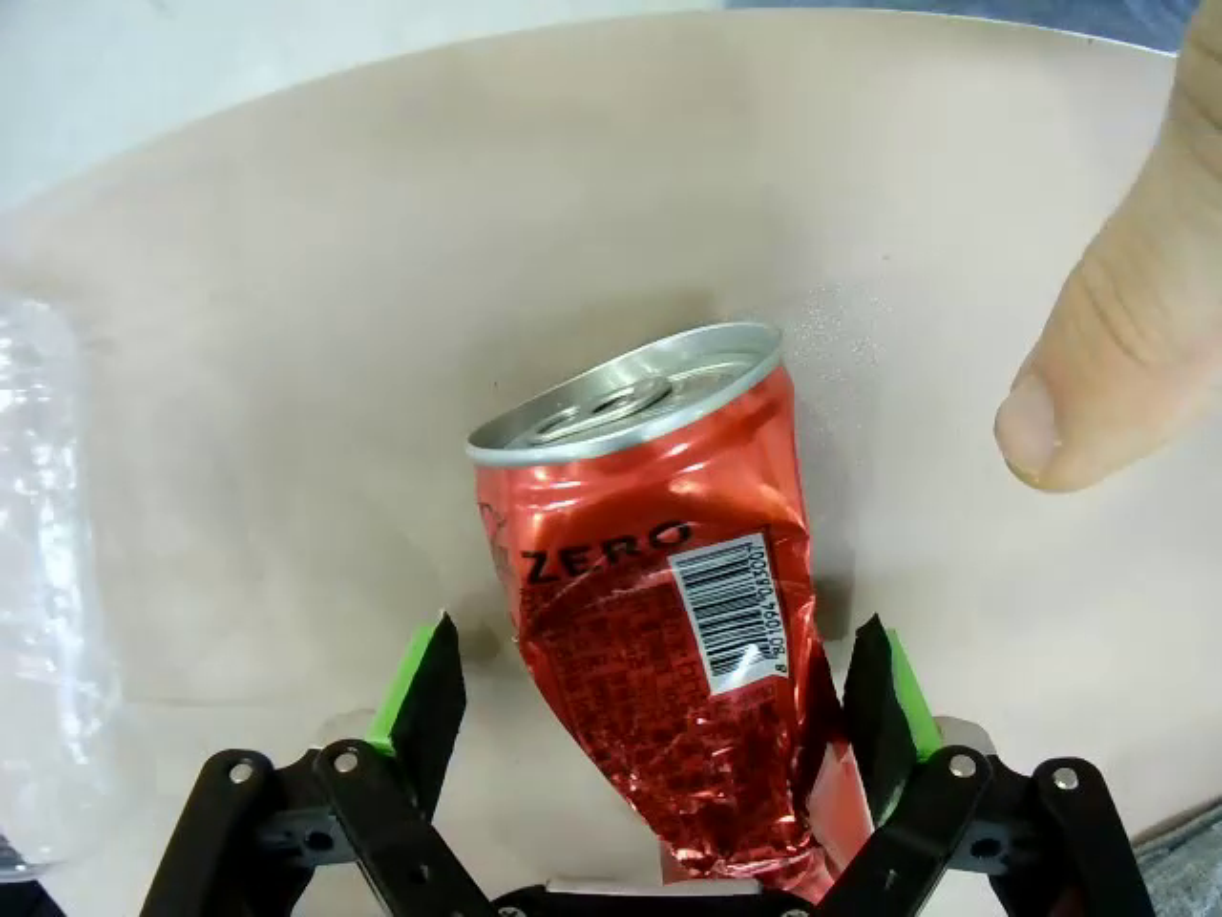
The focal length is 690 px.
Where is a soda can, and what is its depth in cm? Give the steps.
Position in the image: (642, 575)
Opposite edges: (522, 655), (814, 604)
Size in the image = √((814 - 522)² + (655 - 604)²) = 296 px
Actual size ≈ 4.4 cm
Distance from the camera = focal length · actual size / size in the image = 690 · 4.4 / 296 = 10.3 cm
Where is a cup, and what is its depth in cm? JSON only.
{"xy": [44, 610], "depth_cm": 14.9}
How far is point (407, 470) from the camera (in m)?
0.136
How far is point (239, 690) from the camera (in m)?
0.155
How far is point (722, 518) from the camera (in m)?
0.091
